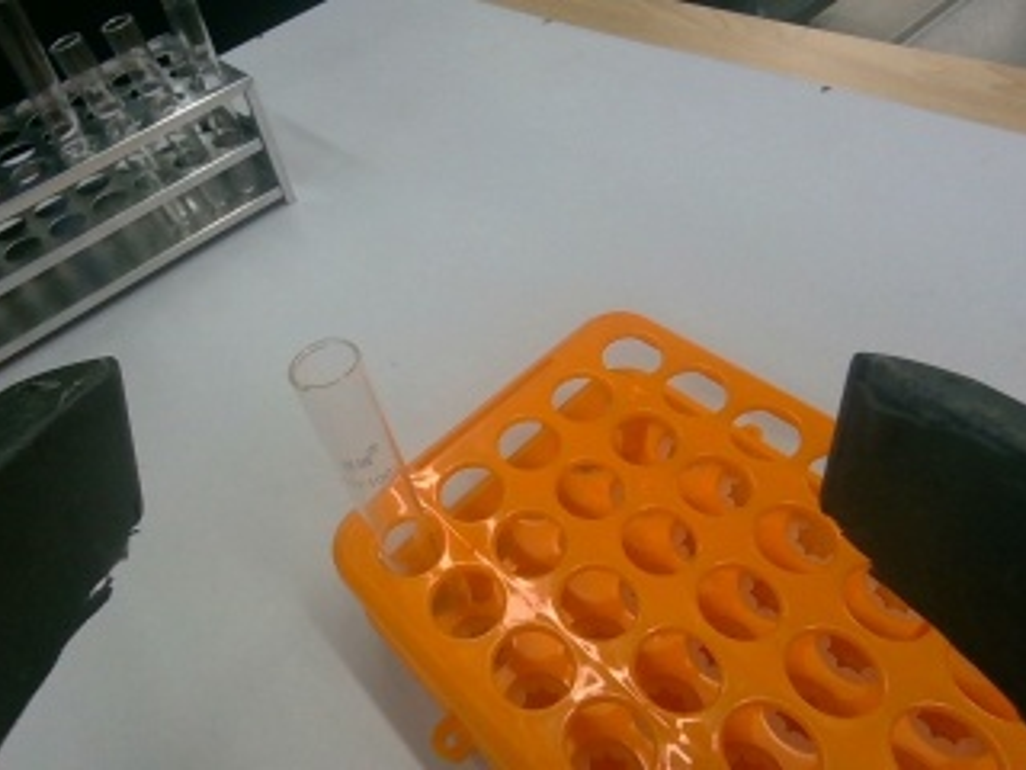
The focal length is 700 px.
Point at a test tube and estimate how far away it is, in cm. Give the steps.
Location: (328, 376)
Endpoints: (342, 470), (396, 443)
Size in the image = sqrt((396 - 342)**2 + (470 - 443)**2) = 60 px
True size ~ 1.3 cm
Distance = focal length * true size / size in the image = 700 * 1.3 / 60 = 15.2 cm
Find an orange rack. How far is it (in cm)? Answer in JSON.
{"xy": [642, 620], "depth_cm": 16.0}
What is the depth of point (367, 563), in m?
0.184
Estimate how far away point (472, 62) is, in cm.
46.7
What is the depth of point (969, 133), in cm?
32.9
